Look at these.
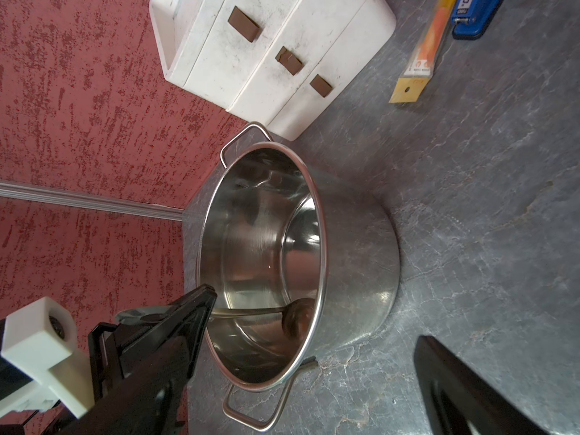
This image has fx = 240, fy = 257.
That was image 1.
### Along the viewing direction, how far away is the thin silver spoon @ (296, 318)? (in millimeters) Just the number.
410

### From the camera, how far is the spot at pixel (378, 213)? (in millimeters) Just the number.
307

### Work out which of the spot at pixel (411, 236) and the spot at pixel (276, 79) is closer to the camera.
spot at pixel (411, 236)

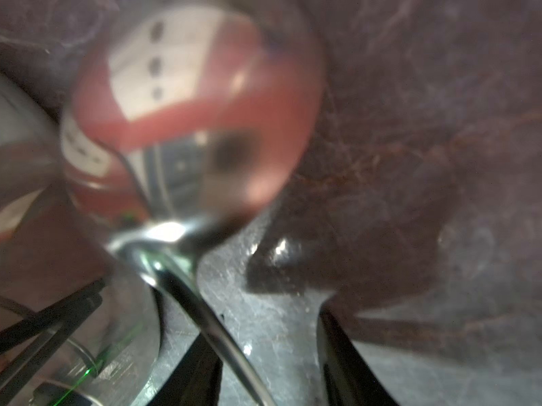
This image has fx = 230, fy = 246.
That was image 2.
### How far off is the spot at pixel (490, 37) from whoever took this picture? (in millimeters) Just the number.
50

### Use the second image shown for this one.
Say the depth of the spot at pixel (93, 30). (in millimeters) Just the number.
84

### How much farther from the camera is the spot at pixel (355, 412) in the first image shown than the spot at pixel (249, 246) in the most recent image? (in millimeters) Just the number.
245

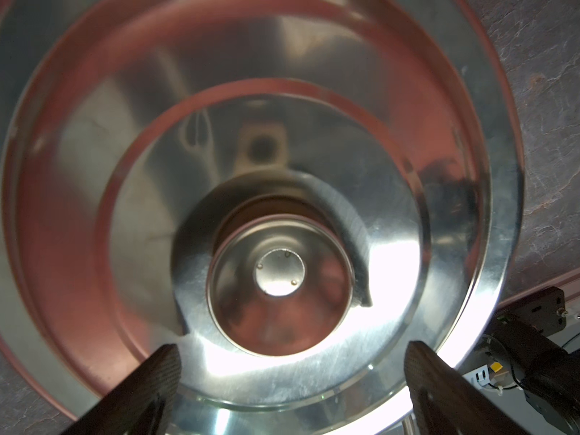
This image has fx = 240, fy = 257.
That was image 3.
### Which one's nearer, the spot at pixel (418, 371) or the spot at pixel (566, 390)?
spot at pixel (418, 371)

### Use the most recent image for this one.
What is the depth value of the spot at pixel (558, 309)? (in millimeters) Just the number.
357

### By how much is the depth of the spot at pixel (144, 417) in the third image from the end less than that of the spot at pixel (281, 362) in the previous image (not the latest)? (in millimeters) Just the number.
39

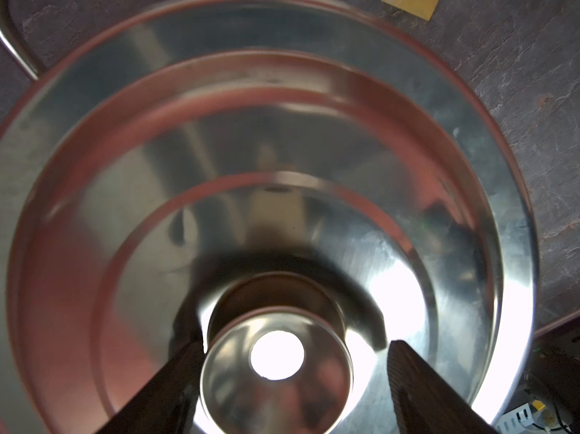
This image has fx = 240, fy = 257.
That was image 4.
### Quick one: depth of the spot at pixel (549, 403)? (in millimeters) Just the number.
273

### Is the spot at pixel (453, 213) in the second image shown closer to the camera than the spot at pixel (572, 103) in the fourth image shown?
Yes.

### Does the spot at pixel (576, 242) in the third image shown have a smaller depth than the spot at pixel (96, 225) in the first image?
Yes.

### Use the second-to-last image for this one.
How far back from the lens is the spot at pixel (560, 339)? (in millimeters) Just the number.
378

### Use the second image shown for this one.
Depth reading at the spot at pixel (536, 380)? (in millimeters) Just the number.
74

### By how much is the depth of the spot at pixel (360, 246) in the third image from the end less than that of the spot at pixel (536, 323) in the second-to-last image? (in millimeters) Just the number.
280

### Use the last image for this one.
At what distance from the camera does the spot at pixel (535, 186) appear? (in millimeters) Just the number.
289

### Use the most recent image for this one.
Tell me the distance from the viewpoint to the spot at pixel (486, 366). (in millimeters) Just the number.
127

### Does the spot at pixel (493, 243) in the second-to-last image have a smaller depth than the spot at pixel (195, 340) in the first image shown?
Yes.

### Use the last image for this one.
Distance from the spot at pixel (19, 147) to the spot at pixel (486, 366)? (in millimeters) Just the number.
225

